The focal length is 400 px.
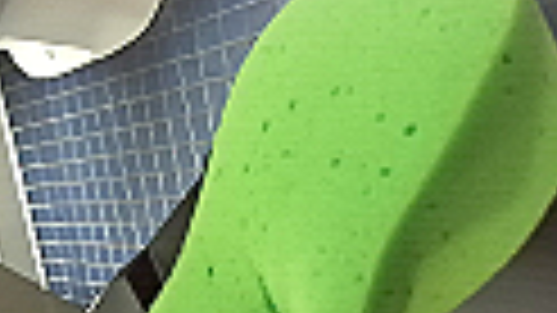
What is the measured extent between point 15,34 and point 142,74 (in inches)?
8.90

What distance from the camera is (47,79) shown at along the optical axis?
938mm

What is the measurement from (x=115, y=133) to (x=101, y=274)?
37.1cm

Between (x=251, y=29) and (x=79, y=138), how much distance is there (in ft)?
1.718

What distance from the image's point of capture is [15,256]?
1038 mm

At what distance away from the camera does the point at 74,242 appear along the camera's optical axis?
0.994 meters

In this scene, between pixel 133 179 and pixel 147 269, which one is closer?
pixel 147 269

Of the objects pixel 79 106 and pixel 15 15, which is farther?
pixel 79 106

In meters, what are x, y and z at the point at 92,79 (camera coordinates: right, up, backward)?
(-0.409, 0.169, -0.863)

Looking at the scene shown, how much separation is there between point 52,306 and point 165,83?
22.15 inches

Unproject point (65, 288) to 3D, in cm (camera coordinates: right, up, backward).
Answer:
(-58.9, -36.3, -104.5)

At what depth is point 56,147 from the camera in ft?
3.166

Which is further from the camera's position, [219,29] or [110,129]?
[110,129]

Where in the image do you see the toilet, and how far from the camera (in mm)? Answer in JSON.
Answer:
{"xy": [61, 11], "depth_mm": 627}

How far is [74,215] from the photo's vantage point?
0.975 m

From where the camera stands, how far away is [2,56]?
3.332ft

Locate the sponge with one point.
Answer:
(378, 170)

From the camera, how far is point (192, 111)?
0.743 metres

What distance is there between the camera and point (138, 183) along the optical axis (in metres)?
0.844
